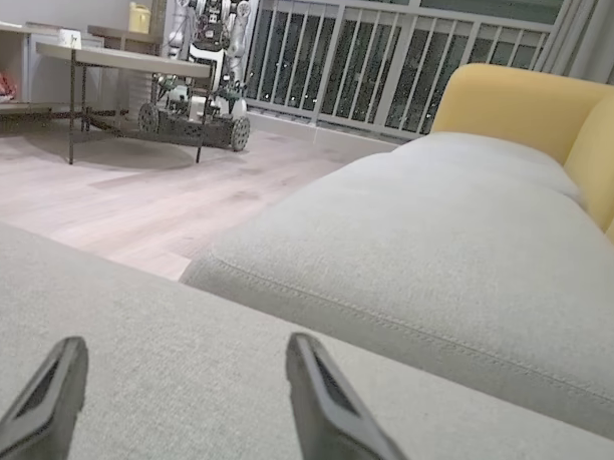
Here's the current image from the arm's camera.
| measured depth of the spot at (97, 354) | 9.9 in. |
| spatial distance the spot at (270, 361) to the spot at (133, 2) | 138.5 in. |
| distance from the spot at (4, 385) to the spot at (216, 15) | 113.0 in. |
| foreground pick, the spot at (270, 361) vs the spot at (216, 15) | The spot at (270, 361). |
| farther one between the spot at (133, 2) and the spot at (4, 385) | The spot at (133, 2). |
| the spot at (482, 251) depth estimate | 27.1 in. |
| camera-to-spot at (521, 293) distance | 22.9 in. |
